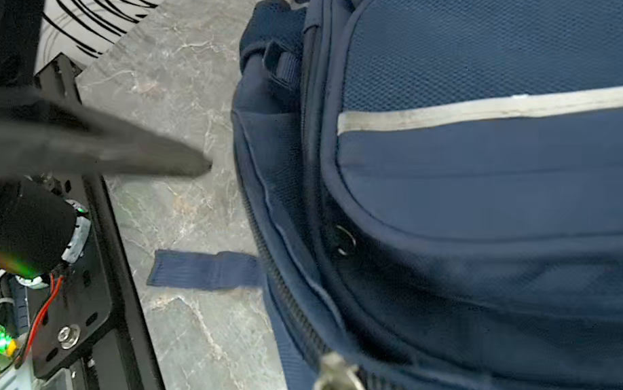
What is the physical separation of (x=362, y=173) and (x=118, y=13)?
1.883ft

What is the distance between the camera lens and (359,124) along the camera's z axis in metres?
0.15

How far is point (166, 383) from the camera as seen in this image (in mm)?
286

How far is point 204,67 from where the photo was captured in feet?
1.43

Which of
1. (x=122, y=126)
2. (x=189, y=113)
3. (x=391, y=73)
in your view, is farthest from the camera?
(x=189, y=113)

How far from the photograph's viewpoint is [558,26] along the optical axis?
146 mm

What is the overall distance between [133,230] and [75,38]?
1.153 ft

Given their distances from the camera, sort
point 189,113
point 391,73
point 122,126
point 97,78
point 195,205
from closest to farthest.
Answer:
point 122,126, point 391,73, point 195,205, point 189,113, point 97,78

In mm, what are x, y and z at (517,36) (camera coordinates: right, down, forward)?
(70, -50, 150)

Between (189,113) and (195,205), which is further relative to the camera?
(189,113)

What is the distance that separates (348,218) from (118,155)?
0.07 meters

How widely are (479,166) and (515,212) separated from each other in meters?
0.02

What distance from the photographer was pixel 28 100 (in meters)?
0.14

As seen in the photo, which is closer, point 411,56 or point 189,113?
point 411,56

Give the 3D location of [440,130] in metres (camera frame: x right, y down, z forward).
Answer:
(0.040, -0.019, 0.137)

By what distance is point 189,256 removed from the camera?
32.8cm

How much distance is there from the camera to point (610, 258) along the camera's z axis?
0.328 ft

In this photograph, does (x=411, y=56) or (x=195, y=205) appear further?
(x=195, y=205)

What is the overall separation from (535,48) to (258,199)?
0.10 m

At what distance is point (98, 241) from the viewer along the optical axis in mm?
367

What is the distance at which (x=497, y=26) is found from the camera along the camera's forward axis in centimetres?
15.6

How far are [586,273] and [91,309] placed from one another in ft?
1.05

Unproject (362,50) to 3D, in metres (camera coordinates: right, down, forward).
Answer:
(0.020, -0.053, 0.175)
